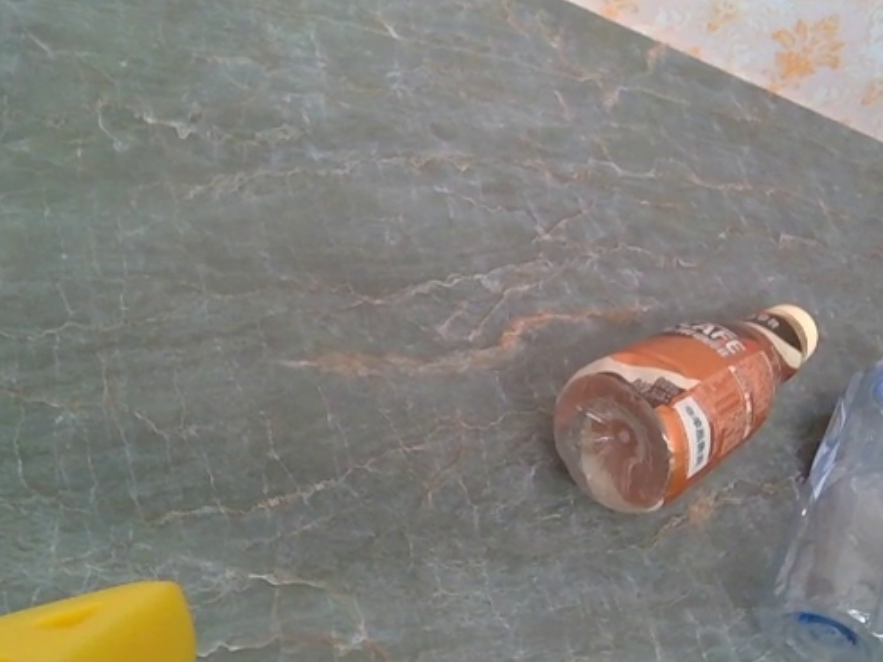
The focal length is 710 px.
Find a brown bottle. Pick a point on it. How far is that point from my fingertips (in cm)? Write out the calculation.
Where the fingertips would meet: pixel (541, 617), depth ≈ 9.4 cm
Brown bottle: pixel (655, 412), depth ≈ 24.3 cm
Ahead = object depth - fingertip depth = 24.3 - 9.4 = 14.9 cm
Right of the fingertips ≈ 4.1 cm
Down from the fingertips ≈ -1.5 cm
Straight-line distance = sqrt(ahead^2 + right^2 + down^2) = sqrt(14.9^2 + 4.1^2 + (-1.5)^2) = 15.5 cm
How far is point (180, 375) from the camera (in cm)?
24.5
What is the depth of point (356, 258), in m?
0.300
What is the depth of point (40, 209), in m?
0.252
